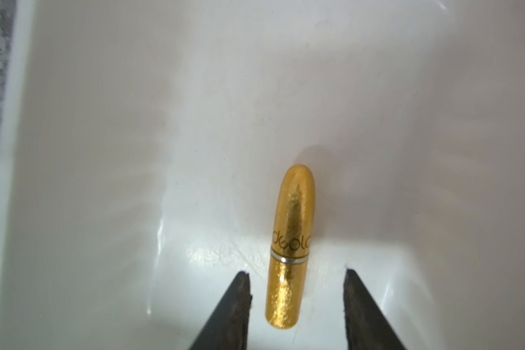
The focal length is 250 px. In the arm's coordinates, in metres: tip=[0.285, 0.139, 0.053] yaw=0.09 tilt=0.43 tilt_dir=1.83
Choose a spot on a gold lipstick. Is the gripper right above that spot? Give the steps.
Gold lipstick: pixel (286, 269)
Going straight down, the gripper lands at: (305, 256)
Gap right in the image: about -0.009 m
Gap up in the image: about -0.005 m
Image right, in the arm's axes = (cos(yaw), sin(yaw)) = (cos(0.09), sin(0.09)) = (0.996, 0.090)
Image up, in the arm's axes = (-sin(yaw), cos(yaw)) = (-0.090, 0.996)
Move = gap right * image right + gap up * image up = -0.009 * (0.996, 0.090) + (-0.005) * (-0.090, 0.996) = (-0.009, -0.006) m
New position = tip + move = (0.285, 0.139) + (-0.009, -0.006) = (0.276, 0.133) m
Length of the move = sqrt((-0.009)^2 + (-0.006)^2) = 0.011 m
Lined up (within 0.02 m)? 0.011 < 0.02, so yes
